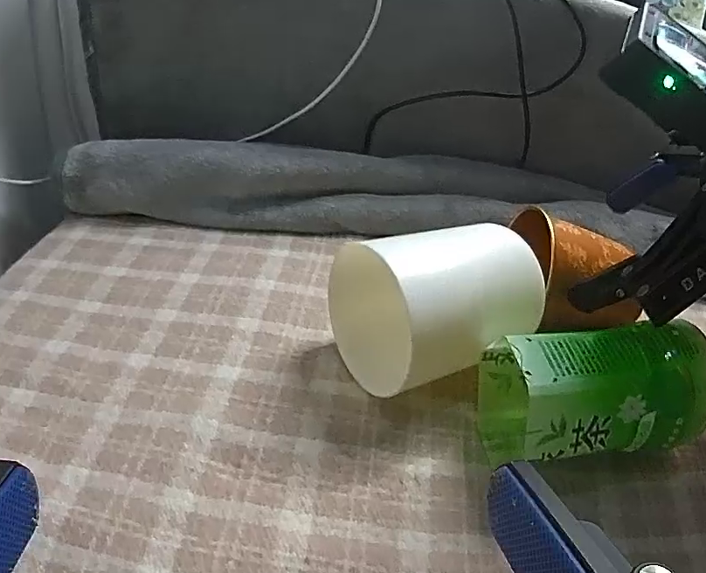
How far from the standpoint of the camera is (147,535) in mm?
173

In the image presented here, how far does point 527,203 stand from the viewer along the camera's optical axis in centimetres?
36.5

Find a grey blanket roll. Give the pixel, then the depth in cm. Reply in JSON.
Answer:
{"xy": [273, 183], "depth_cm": 35.2}

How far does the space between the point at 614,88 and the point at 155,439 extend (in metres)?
0.24

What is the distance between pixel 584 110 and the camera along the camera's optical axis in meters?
0.35

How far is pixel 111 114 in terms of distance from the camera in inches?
14.90

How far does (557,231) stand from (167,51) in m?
0.29

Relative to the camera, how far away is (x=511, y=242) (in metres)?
0.26

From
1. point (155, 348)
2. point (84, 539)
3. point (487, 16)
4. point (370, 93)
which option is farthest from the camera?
point (370, 93)

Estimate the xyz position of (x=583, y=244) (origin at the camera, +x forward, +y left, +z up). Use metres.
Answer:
(0.279, -0.128, 0.024)

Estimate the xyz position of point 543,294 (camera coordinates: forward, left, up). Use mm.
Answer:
(260, -97, -3)

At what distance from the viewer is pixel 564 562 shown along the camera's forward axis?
77mm

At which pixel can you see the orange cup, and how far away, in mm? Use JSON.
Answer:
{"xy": [579, 262], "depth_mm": 274}

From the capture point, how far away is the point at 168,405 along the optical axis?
0.23 m

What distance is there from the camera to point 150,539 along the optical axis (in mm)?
173

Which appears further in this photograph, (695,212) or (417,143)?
(417,143)

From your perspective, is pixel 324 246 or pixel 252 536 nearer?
pixel 252 536

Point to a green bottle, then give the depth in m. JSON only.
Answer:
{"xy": [597, 393], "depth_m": 0.198}

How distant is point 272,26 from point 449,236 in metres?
0.20

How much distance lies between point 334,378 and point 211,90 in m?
0.24

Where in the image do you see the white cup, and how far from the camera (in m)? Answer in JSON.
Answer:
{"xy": [435, 314], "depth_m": 0.219}
